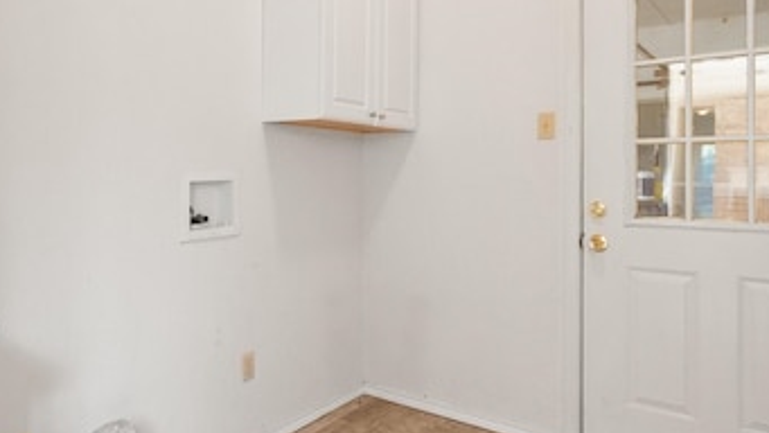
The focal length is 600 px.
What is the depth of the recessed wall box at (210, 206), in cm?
235.7
